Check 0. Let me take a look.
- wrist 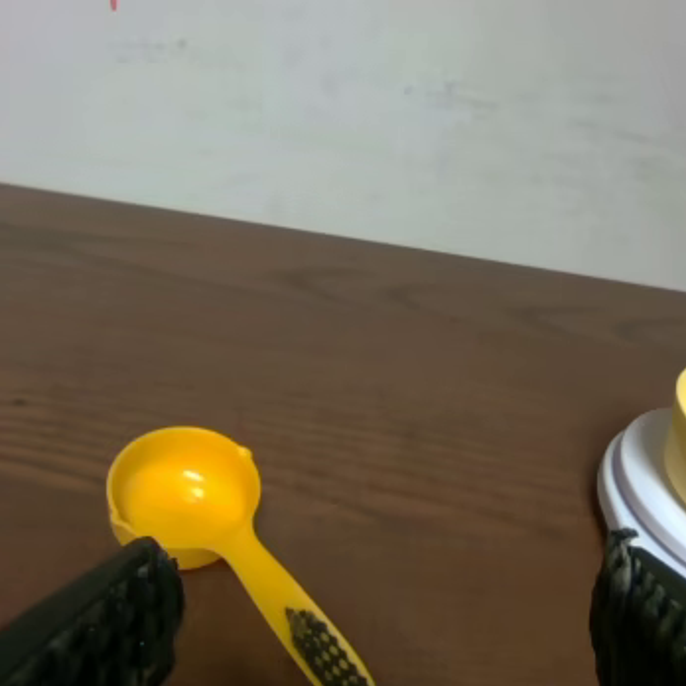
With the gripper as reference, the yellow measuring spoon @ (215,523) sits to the left.
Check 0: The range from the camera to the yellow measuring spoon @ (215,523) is 28 cm.
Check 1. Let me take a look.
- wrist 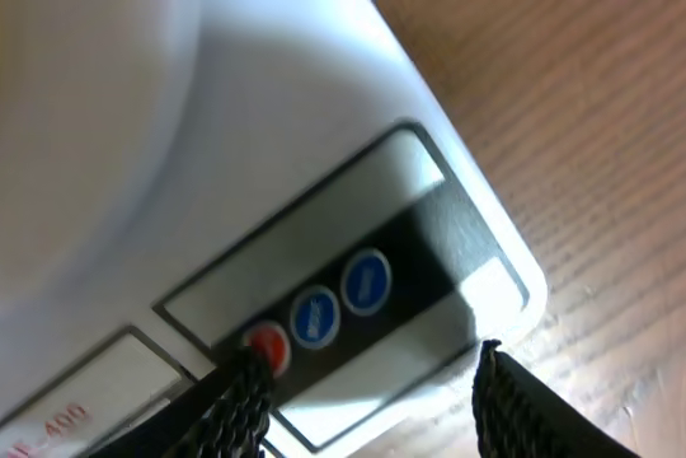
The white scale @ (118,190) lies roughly 6 cm from the fingertips.
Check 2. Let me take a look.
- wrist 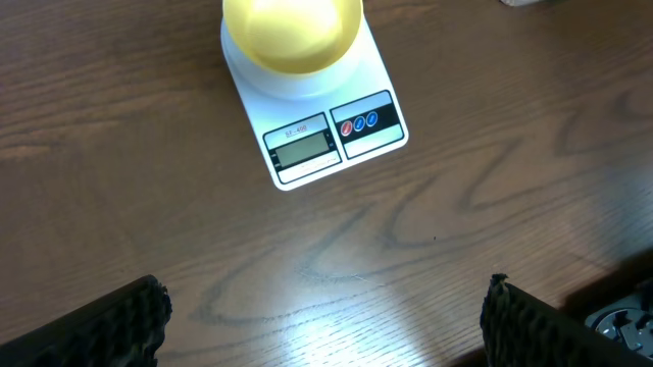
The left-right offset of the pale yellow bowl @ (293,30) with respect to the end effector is 3 cm to the left.
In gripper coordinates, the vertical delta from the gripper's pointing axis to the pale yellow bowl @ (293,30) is 7 cm up.
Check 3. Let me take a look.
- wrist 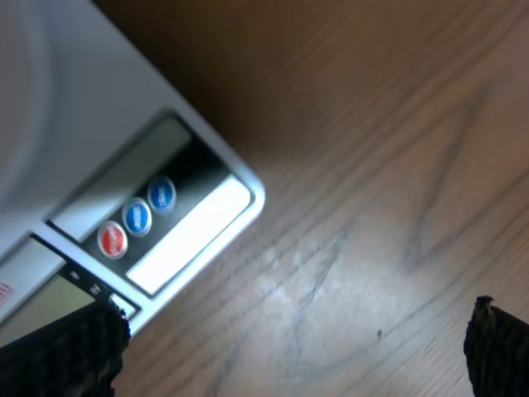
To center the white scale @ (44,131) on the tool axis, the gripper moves 10 cm to the left and 4 cm up.
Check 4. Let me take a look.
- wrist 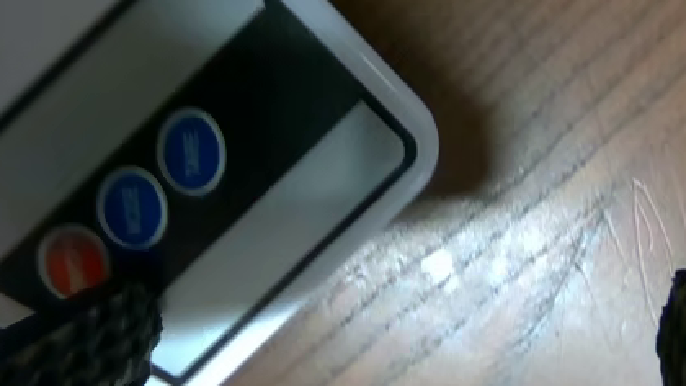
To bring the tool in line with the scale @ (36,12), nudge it left.
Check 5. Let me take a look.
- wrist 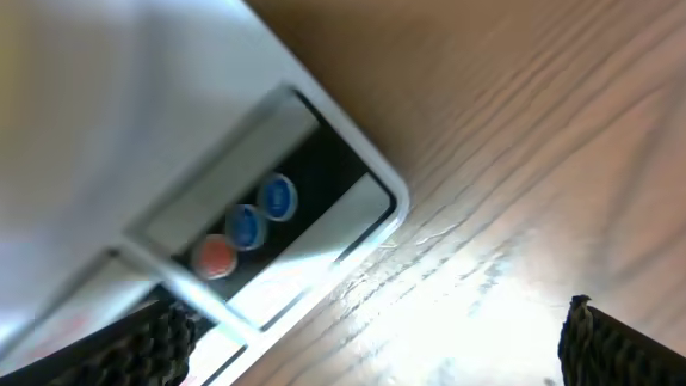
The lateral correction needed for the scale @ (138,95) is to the left.
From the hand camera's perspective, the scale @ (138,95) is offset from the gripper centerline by 5 cm up.
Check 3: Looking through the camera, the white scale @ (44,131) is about 13 cm away.
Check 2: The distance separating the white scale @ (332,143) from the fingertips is 26 cm.
